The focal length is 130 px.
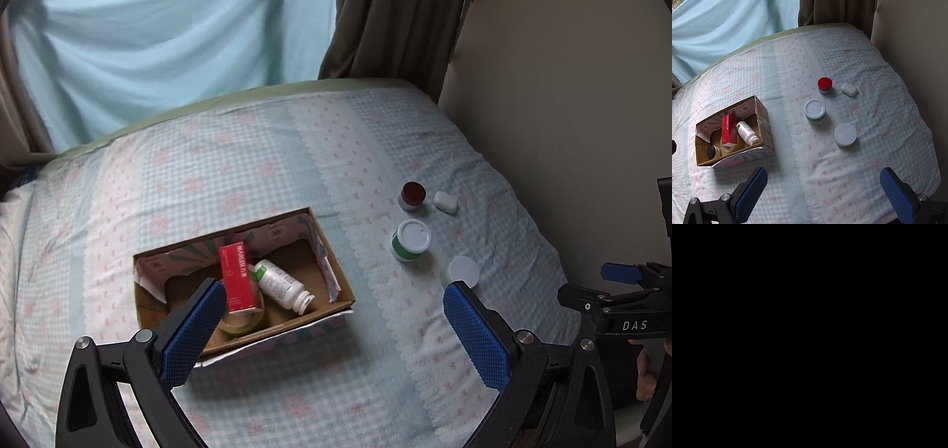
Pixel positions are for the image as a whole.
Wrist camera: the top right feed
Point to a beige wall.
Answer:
(942, 68)

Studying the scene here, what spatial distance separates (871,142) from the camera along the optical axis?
1.288ft

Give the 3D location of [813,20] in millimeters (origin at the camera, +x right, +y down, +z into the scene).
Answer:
(3, -605, 730)

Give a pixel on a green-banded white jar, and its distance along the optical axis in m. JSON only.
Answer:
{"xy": [815, 110], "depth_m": 0.419}

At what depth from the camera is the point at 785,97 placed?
50.9 centimetres

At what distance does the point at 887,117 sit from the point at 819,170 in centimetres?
30.3

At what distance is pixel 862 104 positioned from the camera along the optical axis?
45.9 cm

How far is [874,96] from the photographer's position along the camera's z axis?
1.515ft

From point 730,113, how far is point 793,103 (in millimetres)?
241

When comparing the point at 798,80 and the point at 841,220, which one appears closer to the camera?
the point at 841,220

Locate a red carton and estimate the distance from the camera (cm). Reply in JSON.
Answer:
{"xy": [728, 130], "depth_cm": 39.0}

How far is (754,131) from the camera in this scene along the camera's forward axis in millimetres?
460

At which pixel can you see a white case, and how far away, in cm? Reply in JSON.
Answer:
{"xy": [848, 89], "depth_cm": 47.4}

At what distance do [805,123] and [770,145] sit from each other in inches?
5.60

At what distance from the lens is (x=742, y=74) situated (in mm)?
602

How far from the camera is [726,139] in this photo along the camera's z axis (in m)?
0.379

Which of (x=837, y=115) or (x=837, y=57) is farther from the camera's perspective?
(x=837, y=57)

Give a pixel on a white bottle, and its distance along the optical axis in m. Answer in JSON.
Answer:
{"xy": [747, 132], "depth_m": 0.415}

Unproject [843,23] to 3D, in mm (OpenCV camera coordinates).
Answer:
(201, -604, 729)

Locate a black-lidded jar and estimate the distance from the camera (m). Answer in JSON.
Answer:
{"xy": [711, 152], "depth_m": 0.398}

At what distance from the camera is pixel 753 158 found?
1.335 ft

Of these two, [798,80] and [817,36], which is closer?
[798,80]

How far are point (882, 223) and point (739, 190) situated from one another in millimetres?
451
